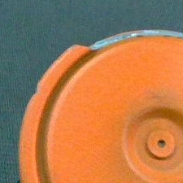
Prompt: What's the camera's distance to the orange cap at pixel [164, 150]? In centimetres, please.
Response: 6.2

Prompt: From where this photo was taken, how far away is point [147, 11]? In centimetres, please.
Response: 26.0

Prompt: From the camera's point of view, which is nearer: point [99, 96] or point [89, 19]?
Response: point [99, 96]

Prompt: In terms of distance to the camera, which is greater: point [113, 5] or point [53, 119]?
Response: point [113, 5]

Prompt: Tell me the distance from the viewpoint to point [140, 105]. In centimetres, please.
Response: 6.4

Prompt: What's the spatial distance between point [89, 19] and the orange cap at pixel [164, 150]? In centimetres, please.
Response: 20.6

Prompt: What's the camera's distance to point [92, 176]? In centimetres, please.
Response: 6.2

